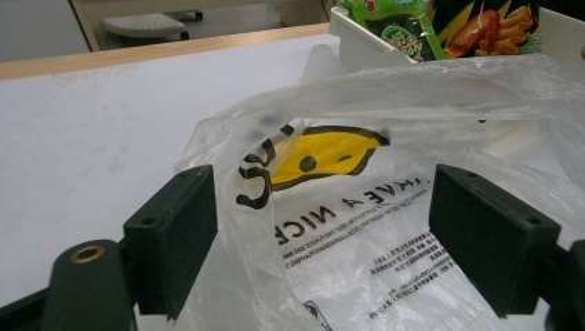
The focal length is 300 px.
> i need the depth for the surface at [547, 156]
28.8 centimetres.
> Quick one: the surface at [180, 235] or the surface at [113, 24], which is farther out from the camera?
The surface at [113, 24].
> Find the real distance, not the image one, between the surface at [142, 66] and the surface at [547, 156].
44.9 centimetres.
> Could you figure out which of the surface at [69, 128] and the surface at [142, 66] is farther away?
The surface at [142, 66].
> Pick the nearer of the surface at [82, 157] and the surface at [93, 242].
The surface at [93, 242].
